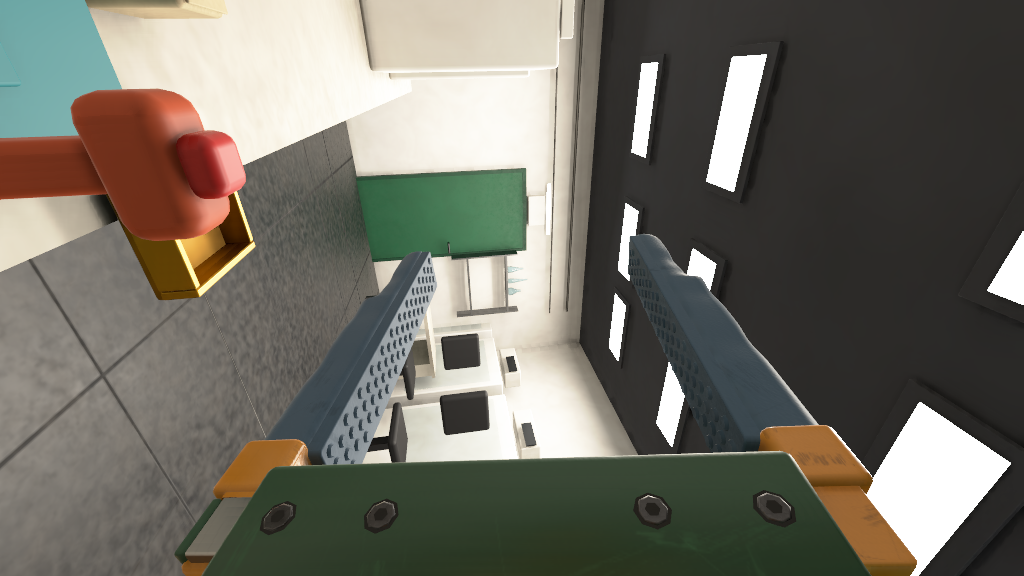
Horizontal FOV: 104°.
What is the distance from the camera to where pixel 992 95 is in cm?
138.0

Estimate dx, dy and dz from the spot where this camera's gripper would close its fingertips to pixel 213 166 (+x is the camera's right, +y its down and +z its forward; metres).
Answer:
(-0.100, -0.027, -0.043)

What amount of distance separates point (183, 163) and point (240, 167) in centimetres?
1.7

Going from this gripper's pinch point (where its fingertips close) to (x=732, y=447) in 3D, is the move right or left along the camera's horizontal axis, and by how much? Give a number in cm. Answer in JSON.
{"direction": "right", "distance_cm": 3.5}

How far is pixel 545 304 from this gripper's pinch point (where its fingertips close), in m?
6.047

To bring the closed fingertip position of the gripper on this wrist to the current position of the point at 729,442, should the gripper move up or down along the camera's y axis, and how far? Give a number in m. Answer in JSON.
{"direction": "down", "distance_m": 0.041}

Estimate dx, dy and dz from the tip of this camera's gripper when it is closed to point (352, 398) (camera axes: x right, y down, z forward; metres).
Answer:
(-0.045, 0.037, -0.073)

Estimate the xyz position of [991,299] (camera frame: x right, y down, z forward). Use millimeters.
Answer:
(1679, 40, 1403)

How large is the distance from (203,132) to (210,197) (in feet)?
0.066

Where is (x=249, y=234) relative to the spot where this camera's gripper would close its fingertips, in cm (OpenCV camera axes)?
(-29.3, -4.7, 26.9)

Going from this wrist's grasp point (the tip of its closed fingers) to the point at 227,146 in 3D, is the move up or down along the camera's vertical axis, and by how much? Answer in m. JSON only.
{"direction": "up", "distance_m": 0.035}

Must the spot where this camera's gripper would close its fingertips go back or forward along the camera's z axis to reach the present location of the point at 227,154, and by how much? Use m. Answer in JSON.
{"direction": "back", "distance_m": 0.038}

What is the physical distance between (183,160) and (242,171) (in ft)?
0.060

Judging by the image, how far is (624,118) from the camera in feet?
13.866

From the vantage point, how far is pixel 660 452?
4080 mm

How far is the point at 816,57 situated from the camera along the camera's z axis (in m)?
2.013

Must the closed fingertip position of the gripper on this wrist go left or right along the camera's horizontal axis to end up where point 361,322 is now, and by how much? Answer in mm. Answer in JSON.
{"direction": "left", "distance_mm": 53}

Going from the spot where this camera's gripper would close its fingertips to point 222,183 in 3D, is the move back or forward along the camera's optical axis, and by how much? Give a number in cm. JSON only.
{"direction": "back", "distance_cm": 4.0}

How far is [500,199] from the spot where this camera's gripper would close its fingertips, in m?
5.217

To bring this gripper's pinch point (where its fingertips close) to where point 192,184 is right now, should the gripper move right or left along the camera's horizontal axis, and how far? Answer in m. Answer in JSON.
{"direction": "left", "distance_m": 0.107}
